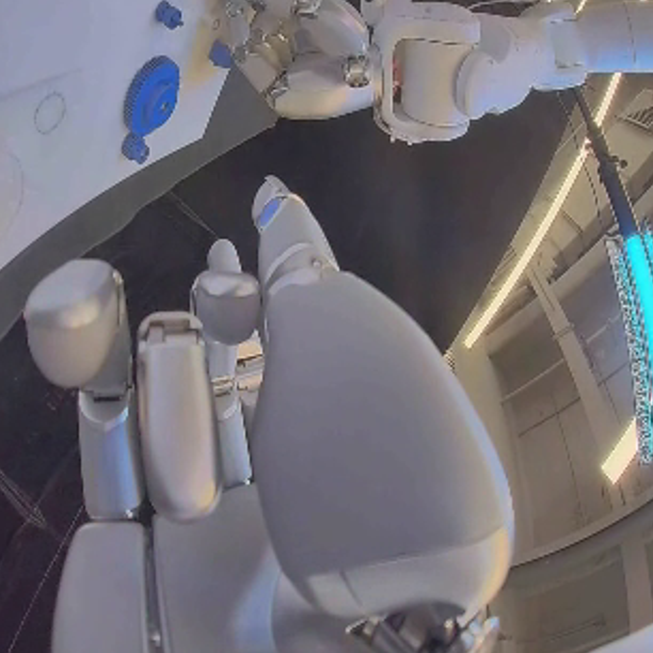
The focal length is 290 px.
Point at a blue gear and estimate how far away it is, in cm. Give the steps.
Location: (152, 94)
Edge pixels: (134, 132), (171, 60)
Apparent span = √((171 - 134)² + (132 - 60)²) = 81 px
Actual span ≈ 5.9 cm
Depth = focal length × actual span / apparent span = 290 × 5.9 / 81 = 21.1 cm
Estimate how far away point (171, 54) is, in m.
0.204
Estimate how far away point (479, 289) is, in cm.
119.3
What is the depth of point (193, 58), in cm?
23.8
